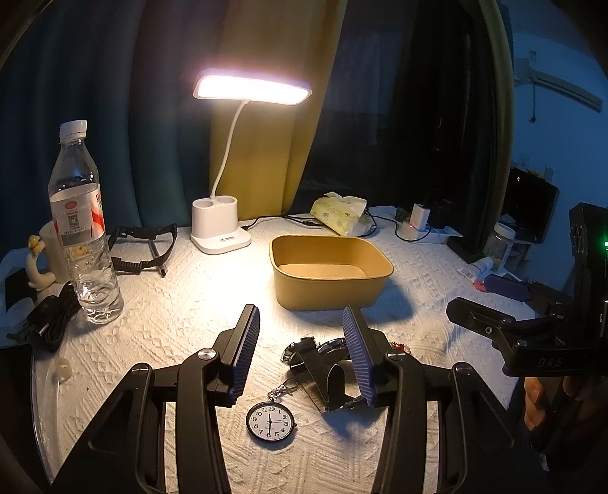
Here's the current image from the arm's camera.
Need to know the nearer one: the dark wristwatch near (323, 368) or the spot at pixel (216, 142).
the dark wristwatch near (323, 368)
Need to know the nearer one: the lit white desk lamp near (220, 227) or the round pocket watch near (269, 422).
the round pocket watch
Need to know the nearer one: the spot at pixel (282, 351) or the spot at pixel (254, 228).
the spot at pixel (282, 351)
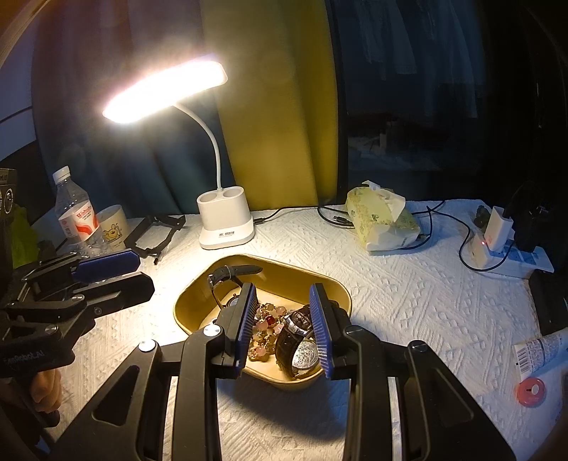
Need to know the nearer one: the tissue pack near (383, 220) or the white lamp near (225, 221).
the tissue pack
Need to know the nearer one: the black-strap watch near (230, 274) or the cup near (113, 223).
the black-strap watch
